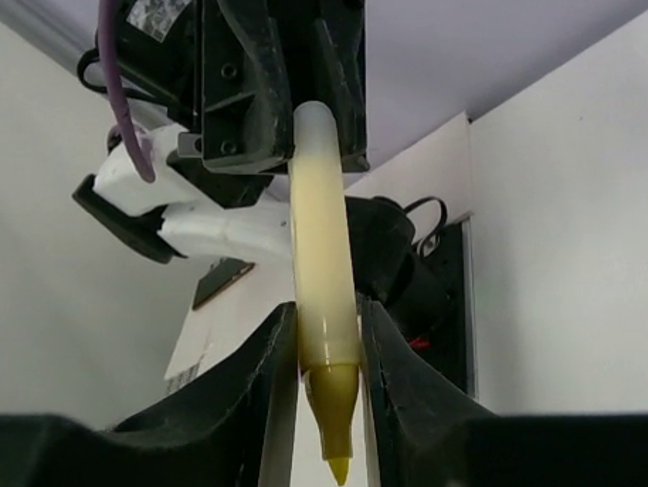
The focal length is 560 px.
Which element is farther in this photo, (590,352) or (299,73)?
(590,352)

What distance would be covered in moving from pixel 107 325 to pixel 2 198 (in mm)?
380

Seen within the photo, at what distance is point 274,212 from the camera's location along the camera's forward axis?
492 millimetres

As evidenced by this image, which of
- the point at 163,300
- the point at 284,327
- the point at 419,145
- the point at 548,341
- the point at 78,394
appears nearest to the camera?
the point at 284,327

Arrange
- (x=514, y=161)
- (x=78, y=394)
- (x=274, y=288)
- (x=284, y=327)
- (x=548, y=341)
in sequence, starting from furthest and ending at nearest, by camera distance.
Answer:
1. (x=78, y=394)
2. (x=274, y=288)
3. (x=514, y=161)
4. (x=548, y=341)
5. (x=284, y=327)

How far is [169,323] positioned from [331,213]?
1297mm

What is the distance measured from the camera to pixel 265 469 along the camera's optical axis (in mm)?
77

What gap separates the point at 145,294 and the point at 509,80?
3.146ft

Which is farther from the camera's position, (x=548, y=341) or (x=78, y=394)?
(x=78, y=394)

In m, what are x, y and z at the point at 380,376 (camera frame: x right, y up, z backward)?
(0.009, -0.022, -0.092)

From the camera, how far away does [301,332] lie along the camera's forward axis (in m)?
0.136

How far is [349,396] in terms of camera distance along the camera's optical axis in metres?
0.132

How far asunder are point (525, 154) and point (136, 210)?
0.382 meters

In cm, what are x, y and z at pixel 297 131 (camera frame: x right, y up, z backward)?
(-0.7, 3.1, -15.7)

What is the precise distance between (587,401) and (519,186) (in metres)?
0.234

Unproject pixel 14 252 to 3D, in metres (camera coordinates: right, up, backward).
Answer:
(-0.670, -0.018, -1.242)

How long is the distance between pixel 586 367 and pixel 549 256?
0.110 m

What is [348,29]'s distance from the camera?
19.1 centimetres

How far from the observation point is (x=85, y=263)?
48.88 inches

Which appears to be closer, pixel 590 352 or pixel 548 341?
pixel 590 352

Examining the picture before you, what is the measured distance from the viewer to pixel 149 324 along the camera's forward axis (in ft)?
4.504

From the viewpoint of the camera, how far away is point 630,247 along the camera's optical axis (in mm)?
403

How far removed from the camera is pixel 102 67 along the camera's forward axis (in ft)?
0.928
